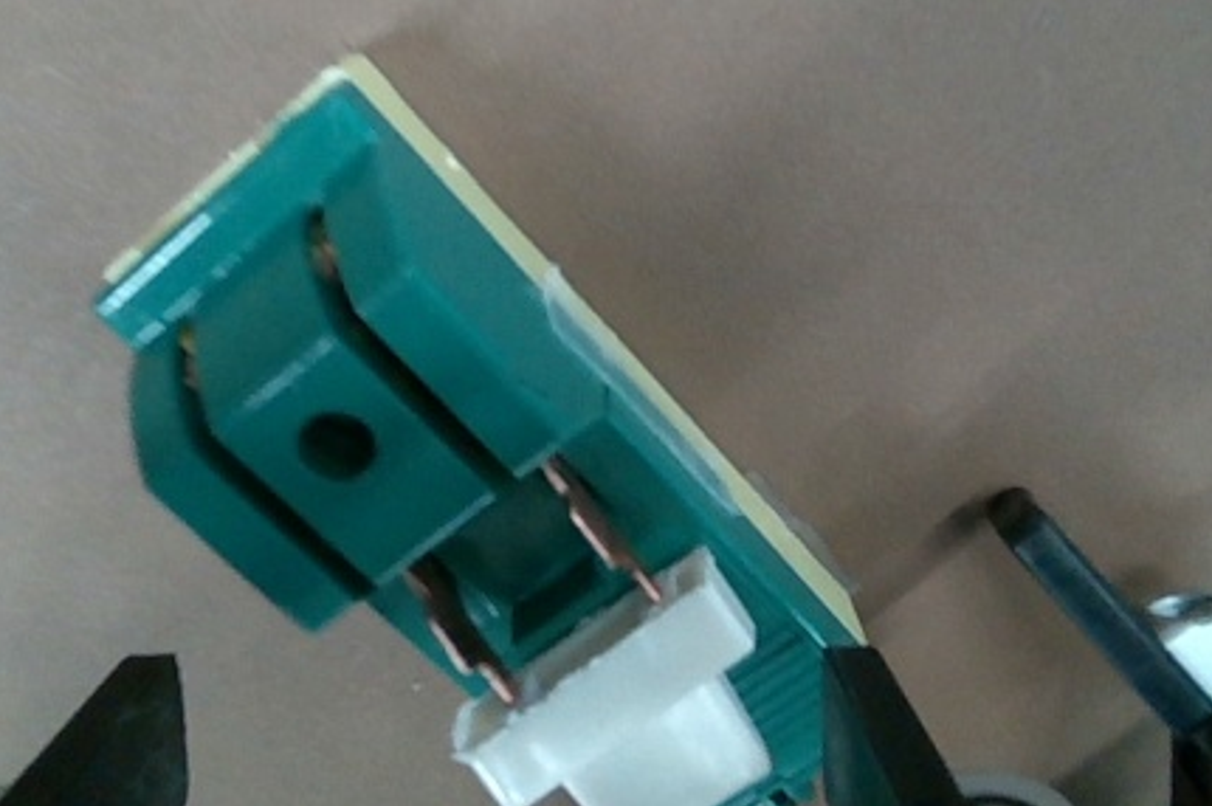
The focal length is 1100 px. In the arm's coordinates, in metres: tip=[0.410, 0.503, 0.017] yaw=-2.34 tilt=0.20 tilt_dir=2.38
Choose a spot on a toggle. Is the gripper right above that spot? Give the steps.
Toggle: at (627, 720)
Where the gripper would land: (504, 669)
Gap right in the image ≈ 0.017 m
Gap up in the image ≈ 0.014 m, after correcting for the viewing angle (in raw pixels, the point is below the landing spot)
Image right, in the arm's axes = (cos(yaw), sin(yaw)) = (cos(-2.34), sin(-2.34)) = (-0.696, -0.718)
Image up, in the arm's axes = (-sin(yaw), cos(yaw)) = (0.718, -0.696)
Move = gap right * image right + gap up * image up = 0.017 * (-0.696, -0.718) + 0.014 * (0.718, -0.696) = (-0.002, -0.022) m
Target = tip + move = (0.410, 0.503) + (-0.002, -0.022) = (0.408, 0.481) m
Distance to move = sqrt((-0.002)^2 + (-0.022)^2) = 0.022 m
Lined up (within 0.02 m)? 0.022 >= 0.02, so no
